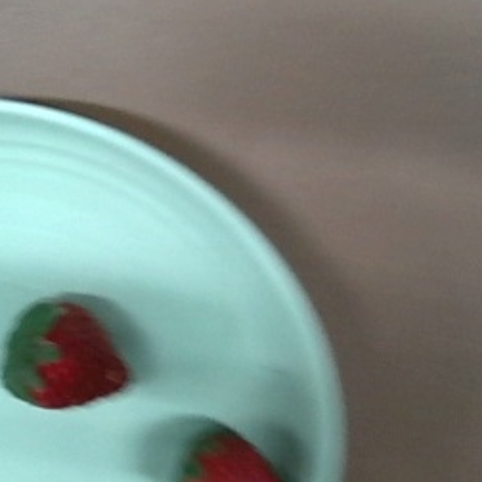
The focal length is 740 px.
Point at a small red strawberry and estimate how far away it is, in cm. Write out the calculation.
Pixel: (62, 362)
Endpoints: (8, 388), (104, 330)
Apparent size = sqrt((104 - 8)**2 + (388 - 330)**2) = 112 px
Real size ~ 3.1 cm
Distance = focal length * real size / apparent size = 740 * 3.1 / 112 = 20.5 cm
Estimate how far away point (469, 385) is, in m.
0.237
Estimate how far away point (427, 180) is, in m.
0.213
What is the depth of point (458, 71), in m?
0.202
